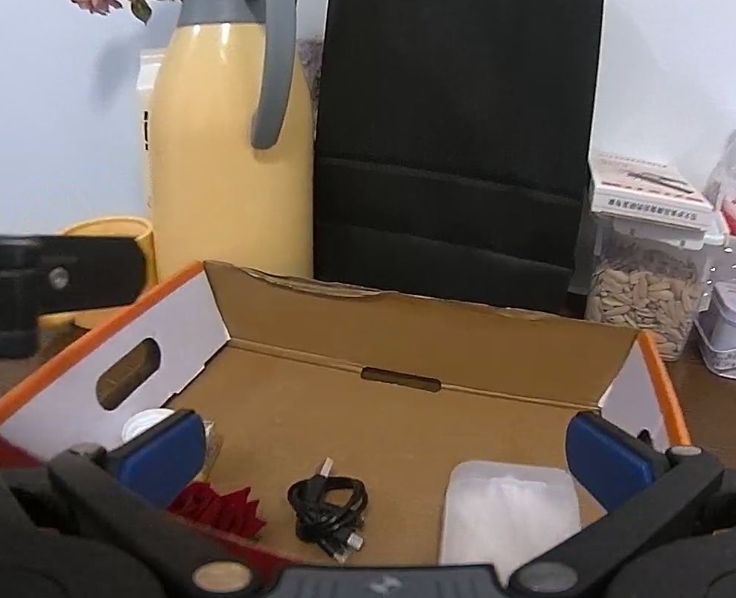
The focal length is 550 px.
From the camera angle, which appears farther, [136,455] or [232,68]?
[232,68]

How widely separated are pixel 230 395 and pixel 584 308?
0.327 metres

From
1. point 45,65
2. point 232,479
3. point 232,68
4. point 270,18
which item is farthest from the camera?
point 45,65

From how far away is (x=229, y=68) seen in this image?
0.372 metres

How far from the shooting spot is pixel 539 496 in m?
0.240

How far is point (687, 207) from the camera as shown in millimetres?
366

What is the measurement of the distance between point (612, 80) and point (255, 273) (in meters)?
0.394

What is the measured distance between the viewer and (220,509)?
9.78 inches

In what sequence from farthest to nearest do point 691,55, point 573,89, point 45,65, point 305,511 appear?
point 45,65 > point 691,55 > point 573,89 > point 305,511

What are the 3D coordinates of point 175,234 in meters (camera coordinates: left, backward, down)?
(0.155, -0.425, -0.051)

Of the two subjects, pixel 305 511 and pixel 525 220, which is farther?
pixel 525 220

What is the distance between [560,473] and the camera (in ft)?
0.836

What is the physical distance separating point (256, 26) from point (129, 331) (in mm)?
237

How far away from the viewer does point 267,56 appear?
1.114ft

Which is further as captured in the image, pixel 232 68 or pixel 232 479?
pixel 232 68

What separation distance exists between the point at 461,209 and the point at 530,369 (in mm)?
172

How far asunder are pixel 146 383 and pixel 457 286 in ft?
0.953

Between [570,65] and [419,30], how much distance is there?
0.137 meters

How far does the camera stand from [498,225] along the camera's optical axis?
0.475m

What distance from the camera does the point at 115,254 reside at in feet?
0.430

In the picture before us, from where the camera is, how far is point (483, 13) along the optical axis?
414mm

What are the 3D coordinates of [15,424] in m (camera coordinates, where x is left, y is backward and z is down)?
(0.181, -0.237, 0.065)

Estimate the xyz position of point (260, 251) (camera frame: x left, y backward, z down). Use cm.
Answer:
(8.4, -42.8, -3.7)
